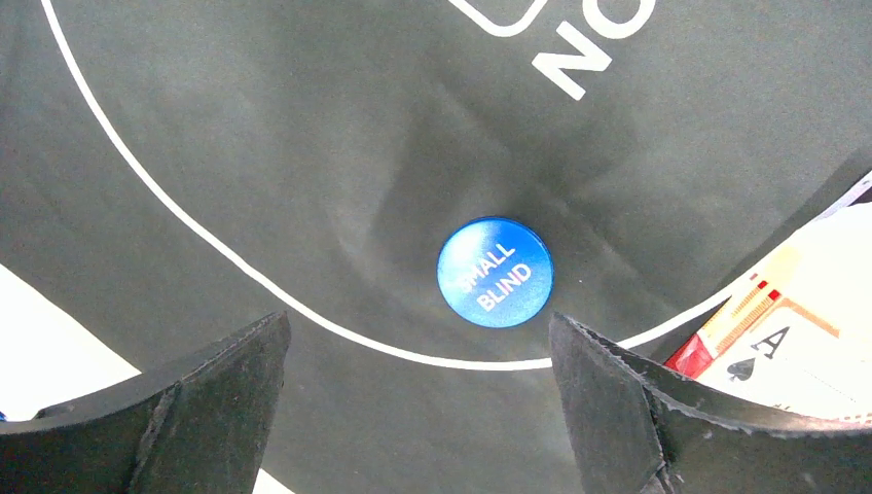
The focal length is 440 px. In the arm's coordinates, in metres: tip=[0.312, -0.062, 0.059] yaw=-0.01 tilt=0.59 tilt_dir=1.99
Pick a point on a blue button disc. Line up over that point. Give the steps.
Blue button disc: pixel (495, 270)
Where the gripper would land: (451, 275)
Gap right in the image: about 0.019 m
Gap up in the image: about 0.004 m
Image right, in the arm's axes = (cos(yaw), sin(yaw)) = (cos(-0.01), sin(-0.01)) = (1.000, -0.010)
Image up, in the arm's axes = (-sin(yaw), cos(yaw)) = (0.010, 1.000)
Move = gap right * image right + gap up * image up = 0.019 * (1.000, -0.010) + 0.004 * (0.010, 1.000) = (0.019, 0.004) m
Target = tip + move = (0.312, -0.062) + (0.019, 0.004) = (0.331, -0.058) m
Length of the move = sqrt(0.019^2 + 0.004^2) = 0.019 m
Already lined up (within 0.02 m)? 0.019 < 0.02, so yes
